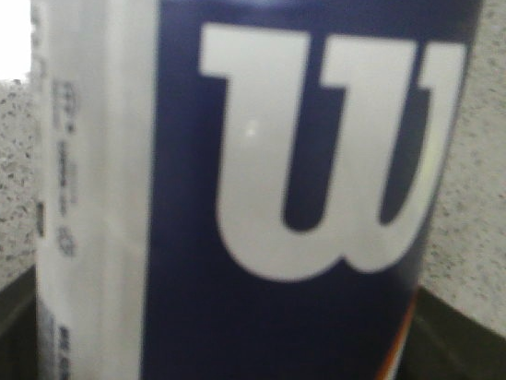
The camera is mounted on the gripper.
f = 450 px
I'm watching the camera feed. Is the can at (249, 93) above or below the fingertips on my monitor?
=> above
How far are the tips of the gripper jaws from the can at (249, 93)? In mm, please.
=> 77 mm
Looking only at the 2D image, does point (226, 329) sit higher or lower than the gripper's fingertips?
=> lower
